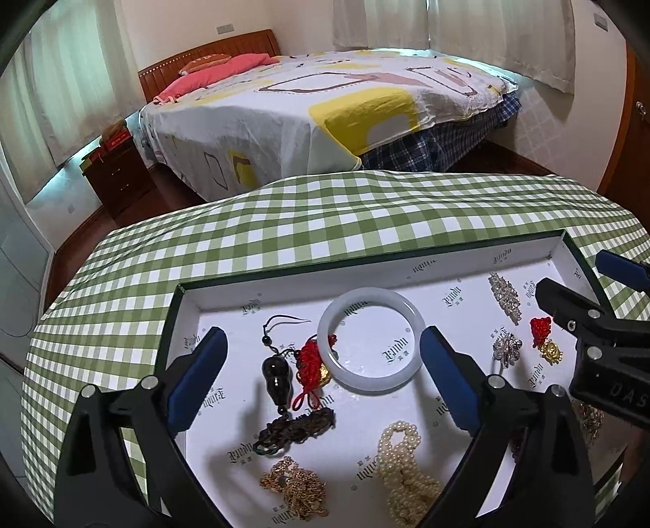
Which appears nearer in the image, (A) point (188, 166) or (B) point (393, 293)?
(B) point (393, 293)

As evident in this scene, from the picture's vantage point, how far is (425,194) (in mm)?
257

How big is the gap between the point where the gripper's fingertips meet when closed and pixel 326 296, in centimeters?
4.7

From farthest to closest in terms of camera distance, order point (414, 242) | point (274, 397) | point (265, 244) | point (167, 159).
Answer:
point (167, 159), point (265, 244), point (414, 242), point (274, 397)

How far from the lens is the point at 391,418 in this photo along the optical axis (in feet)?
0.39

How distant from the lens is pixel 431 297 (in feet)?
0.54

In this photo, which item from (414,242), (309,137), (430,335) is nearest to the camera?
(430,335)

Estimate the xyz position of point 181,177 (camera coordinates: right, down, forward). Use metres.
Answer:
(-0.713, -0.424, 1.051)

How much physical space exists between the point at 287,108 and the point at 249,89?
30.1 centimetres

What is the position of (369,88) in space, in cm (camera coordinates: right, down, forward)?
(7.5, -29.2, 34.3)

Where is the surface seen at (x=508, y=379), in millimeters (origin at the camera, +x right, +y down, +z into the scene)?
(120, 76, 117)

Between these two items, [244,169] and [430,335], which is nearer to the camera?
[430,335]

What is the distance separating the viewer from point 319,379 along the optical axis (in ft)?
0.44

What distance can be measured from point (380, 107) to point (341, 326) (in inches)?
12.54

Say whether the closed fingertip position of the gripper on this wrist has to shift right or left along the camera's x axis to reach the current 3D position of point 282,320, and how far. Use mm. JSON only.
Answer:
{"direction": "left", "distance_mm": 29}

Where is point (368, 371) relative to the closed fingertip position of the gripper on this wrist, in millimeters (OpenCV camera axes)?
(27, 32, 10)

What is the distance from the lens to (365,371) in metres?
0.14

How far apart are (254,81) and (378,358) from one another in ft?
2.74

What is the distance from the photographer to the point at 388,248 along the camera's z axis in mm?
195

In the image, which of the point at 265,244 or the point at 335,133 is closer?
the point at 265,244

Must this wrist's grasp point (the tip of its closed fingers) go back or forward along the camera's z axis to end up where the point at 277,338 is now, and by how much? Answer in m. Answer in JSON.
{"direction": "forward", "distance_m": 0.032}

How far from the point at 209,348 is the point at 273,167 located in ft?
1.12

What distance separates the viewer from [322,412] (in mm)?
122

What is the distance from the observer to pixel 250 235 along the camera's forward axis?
226 mm

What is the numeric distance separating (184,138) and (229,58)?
1.37 m

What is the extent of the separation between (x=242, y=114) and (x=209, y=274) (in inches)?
11.96

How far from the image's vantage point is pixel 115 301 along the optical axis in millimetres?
202
